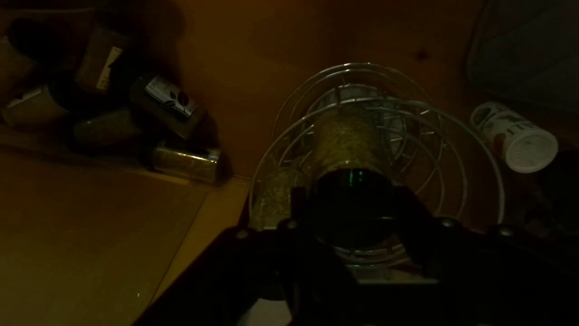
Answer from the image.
Give a pixel on a black lid, and its distance along the optical axis in centimeters.

<355, 185>, 16.1 cm

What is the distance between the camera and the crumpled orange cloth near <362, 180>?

not in this picture

